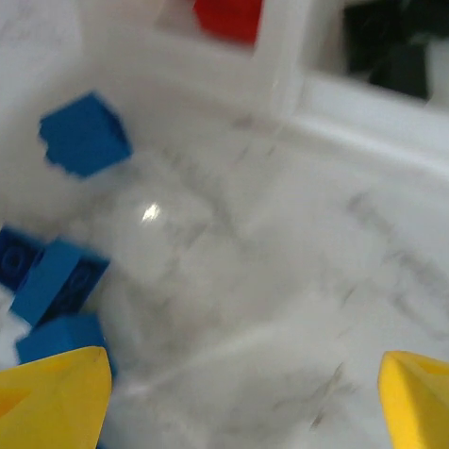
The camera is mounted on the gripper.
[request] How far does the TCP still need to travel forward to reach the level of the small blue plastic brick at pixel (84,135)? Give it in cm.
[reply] 14.3
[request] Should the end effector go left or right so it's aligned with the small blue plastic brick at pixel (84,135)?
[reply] left
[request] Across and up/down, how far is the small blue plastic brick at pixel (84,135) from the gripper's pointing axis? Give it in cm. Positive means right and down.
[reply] [-9.3, -3.1]
